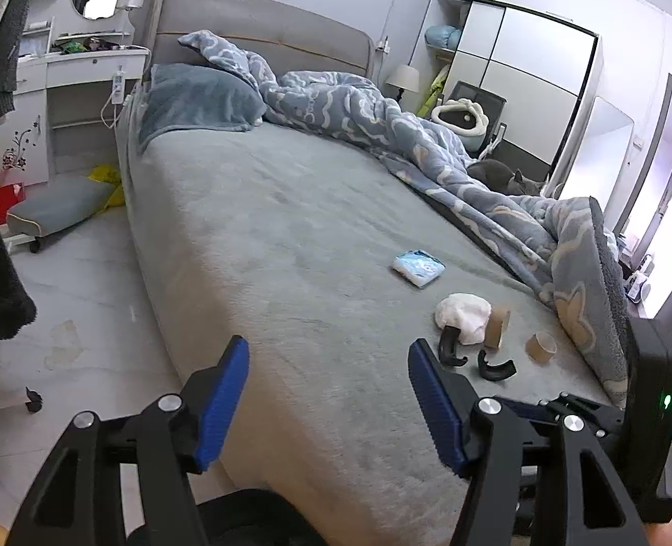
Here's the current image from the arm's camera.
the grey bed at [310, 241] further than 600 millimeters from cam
No.
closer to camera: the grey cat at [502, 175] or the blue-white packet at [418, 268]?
blue-white packet
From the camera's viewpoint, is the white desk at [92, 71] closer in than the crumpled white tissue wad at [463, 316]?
No.
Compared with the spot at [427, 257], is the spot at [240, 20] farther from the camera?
Yes.
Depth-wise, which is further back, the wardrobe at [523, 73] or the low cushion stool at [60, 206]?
wardrobe
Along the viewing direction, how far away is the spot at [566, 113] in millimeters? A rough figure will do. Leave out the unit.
1502
